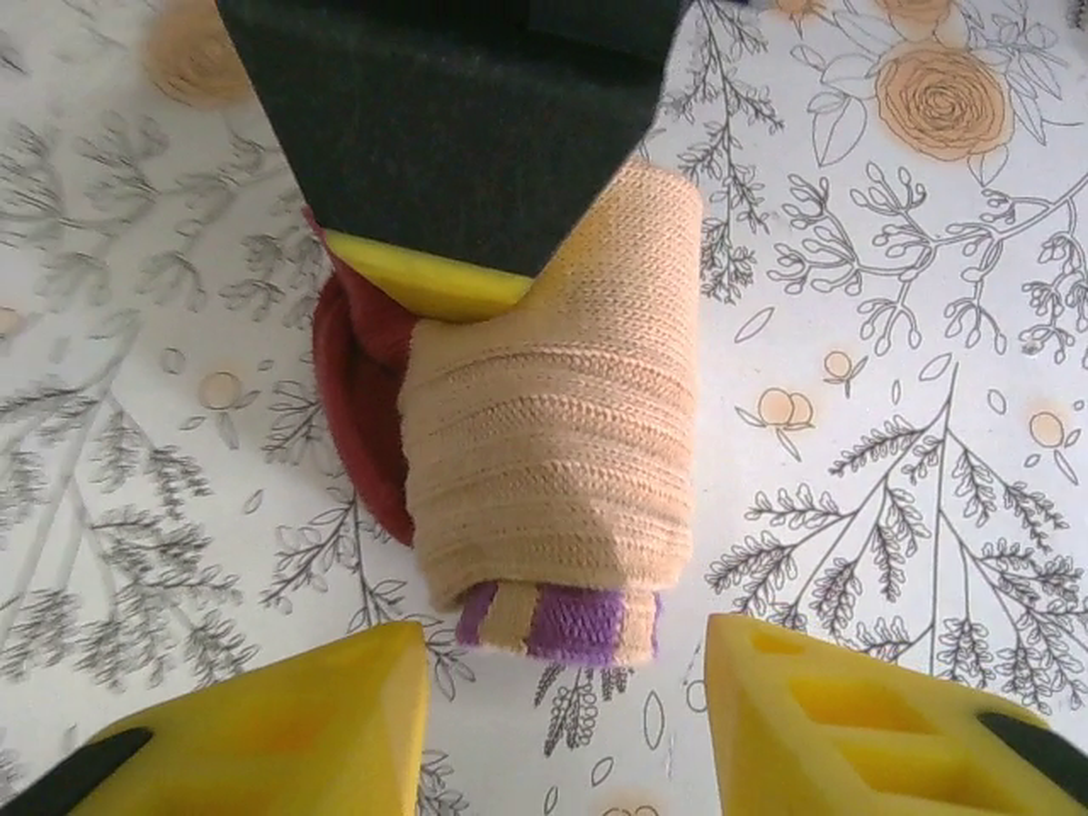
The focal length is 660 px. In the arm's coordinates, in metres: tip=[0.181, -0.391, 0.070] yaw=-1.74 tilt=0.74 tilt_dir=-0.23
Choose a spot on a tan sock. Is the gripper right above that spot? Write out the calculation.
Tan sock: at (553, 427)
Where the gripper would land: (559, 648)
Gap right in the image: about 0.000 m
Gap up in the image: about 0.035 m
Image right, in the arm's axes = (cos(yaw), sin(yaw)) = (cos(-1.74), sin(-1.74)) = (-0.168, -0.986)
Image up, in the arm's axes = (-sin(yaw), cos(yaw)) = (0.986, -0.168)
Move = gap right * image right + gap up * image up = 0.000 * (-0.168, -0.986) + 0.035 * (0.986, -0.168) = (0.035, -0.006) m
New position = tip + move = (0.181, -0.391) + (0.035, -0.006) = (0.216, -0.397) m
Distance to move = sqrt(0.035^2 + (-0.006)^2) = 0.036 m
Lined up (within 0.02 m)? 0.036 >= 0.02, so no
